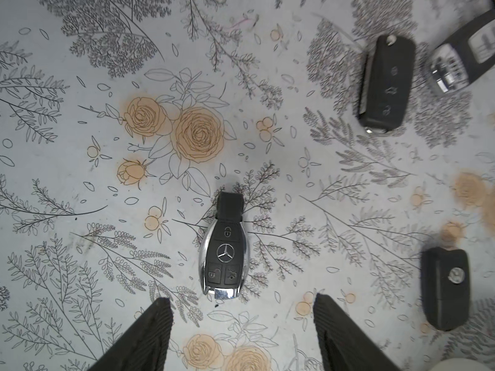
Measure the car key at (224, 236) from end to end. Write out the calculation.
Actual size ≈ 7.4 cm
Edge pixels: (222, 299), (227, 192)
Size in pixels = sqrt((227 - 222)^2 + (299 - 192)^2) = 107 px
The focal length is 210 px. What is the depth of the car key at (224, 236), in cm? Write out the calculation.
Depth = focal length * actual size / size in pixels = 210 * 7.4 / 107 = 14.5 cm
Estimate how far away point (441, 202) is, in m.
0.184
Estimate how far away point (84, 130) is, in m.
0.151
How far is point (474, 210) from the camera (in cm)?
18.8
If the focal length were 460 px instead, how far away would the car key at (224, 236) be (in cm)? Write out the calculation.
Depth = focal length * actual size / size in pixels = 460 * 7.4 / 107 = 31.8 cm
